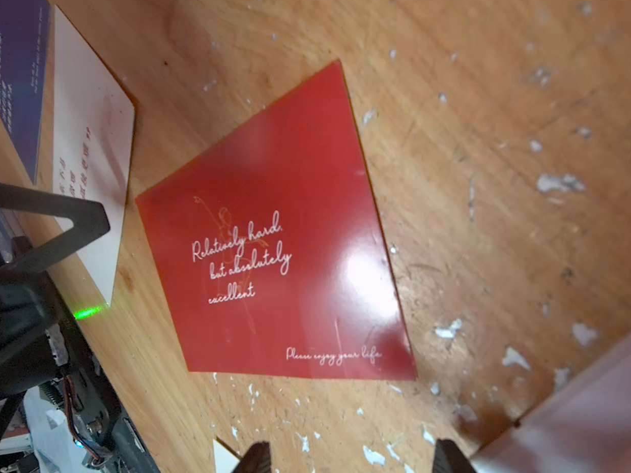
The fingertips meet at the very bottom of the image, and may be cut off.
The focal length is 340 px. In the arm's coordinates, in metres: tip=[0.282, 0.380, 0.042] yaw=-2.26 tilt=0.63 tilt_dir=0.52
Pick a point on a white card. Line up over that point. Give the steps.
White card: at (94, 107)
Where the gripper would land: (398, 413)
Offset right in the image ≈ -0.191 m
Offset up in the image ≈ 0.106 m
Image right, in the arm's axes = (cos(yaw), sin(yaw)) = (cos(-2.26), sin(-2.26)) = (-0.636, -0.772)
Image up, in the arm's axes = (-sin(yaw), cos(yaw)) = (0.772, -0.636)
Move = offset right × image right + offset up × image up = -0.191 × (-0.636, -0.772) + 0.106 × (0.772, -0.636) = (0.203, 0.080) m
New position = tip + move = (0.282, 0.380) + (0.203, 0.080) = (0.485, 0.460) m
Distance to move = √(0.203² + 0.080²) = 0.218 m
Already lined up (within 0.02 m)? 0.218 ≥ 0.02, so no
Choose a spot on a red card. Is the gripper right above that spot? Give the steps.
Red card: at (267, 238)
Where the gripper would land: (398, 413)
Offset right in the image ≈ -0.058 m
Offset up in the image ≈ 0.050 m
Image right, in the arm's axes = (cos(yaw), sin(yaw)) = (cos(-2.26), sin(-2.26)) = (-0.636, -0.772)
Image up, in the arm's axes = (-sin(yaw), cos(yaw)) = (0.772, -0.636)
Move = offset right × image right + offset up × image up = -0.058 × (-0.636, -0.772) + 0.050 × (0.772, -0.636) = (0.075, 0.013) m
New position = tip + move = (0.282, 0.380) + (0.075, 0.013) = (0.357, 0.393) m
Distance to move = √(0.075² + 0.013²) = 0.076 m
Lined up (within 0.02 m)? 0.076 ≥ 0.02, so no
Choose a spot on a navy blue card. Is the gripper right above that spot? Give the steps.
Navy blue card: at (19, 13)
Where the gripper would land: (398, 413)
Offset right in the image ≈ -0.277 m
Offset up in the image ≈ 0.165 m
Image right, in the arm's axes = (cos(yaw), sin(yaw)) = (cos(-2.26), sin(-2.26)) = (-0.636, -0.772)
Image up, in the arm's axes = (-sin(yaw), cos(yaw)) = (0.772, -0.636)
Move = offset right × image right + offset up × image up = -0.277 × (-0.636, -0.772) + 0.165 × (0.772, -0.636) = (0.304, 0.109) m
New position = tip + move = (0.282, 0.380) + (0.304, 0.109) = (0.586, 0.489) m
Distance to move = √(0.304² + 0.109²) = 0.323 m
Lined up (within 0.02 m)? 0.323 ≥ 0.02, so no
